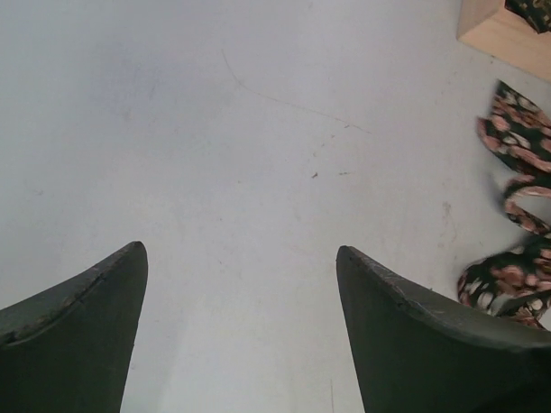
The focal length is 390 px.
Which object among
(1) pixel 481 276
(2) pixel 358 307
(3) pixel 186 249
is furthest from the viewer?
(1) pixel 481 276

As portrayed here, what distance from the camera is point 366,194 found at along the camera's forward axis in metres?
0.386

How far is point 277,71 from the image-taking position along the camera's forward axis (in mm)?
369

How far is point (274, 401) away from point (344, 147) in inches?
9.46

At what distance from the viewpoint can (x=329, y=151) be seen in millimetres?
378

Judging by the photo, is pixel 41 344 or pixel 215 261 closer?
pixel 41 344

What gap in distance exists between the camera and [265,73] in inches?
14.35

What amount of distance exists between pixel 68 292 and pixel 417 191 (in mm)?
373

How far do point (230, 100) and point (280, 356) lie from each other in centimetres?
23.1

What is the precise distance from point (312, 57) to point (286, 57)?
2.8 cm

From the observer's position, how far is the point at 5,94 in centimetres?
28.5

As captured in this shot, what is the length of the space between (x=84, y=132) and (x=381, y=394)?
29.2 cm

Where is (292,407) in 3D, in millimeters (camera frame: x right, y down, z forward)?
(14, 174, 336)

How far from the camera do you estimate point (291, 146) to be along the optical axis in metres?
0.365

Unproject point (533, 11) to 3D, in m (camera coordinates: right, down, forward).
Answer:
(0.257, -0.195, 0.407)

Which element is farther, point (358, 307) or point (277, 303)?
point (277, 303)

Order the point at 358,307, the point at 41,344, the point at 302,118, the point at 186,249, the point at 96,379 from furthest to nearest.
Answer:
the point at 302,118
the point at 186,249
the point at 358,307
the point at 96,379
the point at 41,344

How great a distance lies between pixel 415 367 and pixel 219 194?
0.878 feet

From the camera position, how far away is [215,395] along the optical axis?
315 mm

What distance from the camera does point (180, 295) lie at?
0.314 m

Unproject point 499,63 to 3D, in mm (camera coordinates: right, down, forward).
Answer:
(258, -166, 469)

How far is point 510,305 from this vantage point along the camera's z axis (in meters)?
0.410

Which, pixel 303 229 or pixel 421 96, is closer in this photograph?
pixel 303 229
